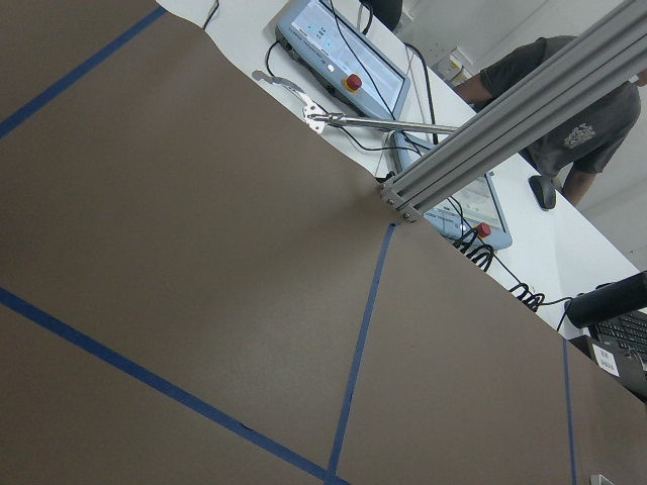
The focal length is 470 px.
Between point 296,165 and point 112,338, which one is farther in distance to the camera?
point 296,165

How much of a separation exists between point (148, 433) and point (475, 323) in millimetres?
474

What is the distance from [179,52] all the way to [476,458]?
59.5 cm

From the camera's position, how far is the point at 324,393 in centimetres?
46.6

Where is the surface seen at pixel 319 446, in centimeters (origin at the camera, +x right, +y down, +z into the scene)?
(-0.4, 18.8, 43.8)

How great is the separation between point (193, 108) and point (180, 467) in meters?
0.370

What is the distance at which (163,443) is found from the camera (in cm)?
35.9

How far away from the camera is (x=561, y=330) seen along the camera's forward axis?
1036 mm

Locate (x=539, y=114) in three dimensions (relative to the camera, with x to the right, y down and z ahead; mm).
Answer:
(239, -145, 522)

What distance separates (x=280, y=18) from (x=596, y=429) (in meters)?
0.916

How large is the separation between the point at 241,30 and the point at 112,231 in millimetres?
559

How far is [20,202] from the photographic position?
375 mm

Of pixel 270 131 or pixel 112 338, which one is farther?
pixel 270 131

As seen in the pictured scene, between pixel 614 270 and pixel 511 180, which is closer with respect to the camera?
pixel 511 180

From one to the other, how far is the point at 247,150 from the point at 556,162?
1.405 metres

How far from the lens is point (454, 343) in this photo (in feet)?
2.053

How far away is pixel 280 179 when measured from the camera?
56.5 cm

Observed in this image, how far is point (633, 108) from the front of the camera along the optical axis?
150.0 centimetres

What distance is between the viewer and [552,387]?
72.0 centimetres

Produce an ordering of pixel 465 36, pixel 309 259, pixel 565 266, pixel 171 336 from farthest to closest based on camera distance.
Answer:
pixel 465 36 > pixel 565 266 > pixel 309 259 > pixel 171 336

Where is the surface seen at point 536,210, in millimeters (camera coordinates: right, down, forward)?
(561, -91, 1243)

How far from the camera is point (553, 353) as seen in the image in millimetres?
769

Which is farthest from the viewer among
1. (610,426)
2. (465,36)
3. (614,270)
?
(465,36)
